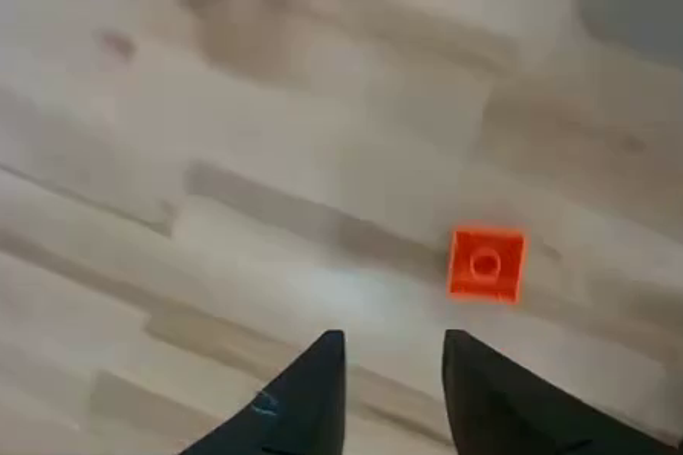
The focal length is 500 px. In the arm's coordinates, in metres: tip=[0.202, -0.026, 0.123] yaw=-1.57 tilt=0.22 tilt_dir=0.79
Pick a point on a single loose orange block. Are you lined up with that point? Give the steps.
Single loose orange block: pixel (486, 262)
Where the gripper would land: (424, 250)
Gap right in the image ≈ 0.028 m
Gap up in the image ≈ -0.002 m
Image right, in the arm's axes = (cos(yaw), sin(yaw)) = (cos(-1.57), sin(-1.57)) = (0.001, -1.000)
Image up, in the arm's axes = (-sin(yaw), cos(yaw)) = (1.000, 0.001)
Move = gap right × image right + gap up × image up = 0.028 × (0.001, -1.000) + (-0.002) × (1.000, 0.001) = (-0.002, -0.028) m
New position = tip + move = (0.202, -0.026) + (-0.002, -0.028) = (0.200, -0.054) m
Distance to move = √((-0.002)² + (-0.028)²) = 0.028 m
Lined up (within 0.02 m)? 0.028 ≥ 0.02, so no
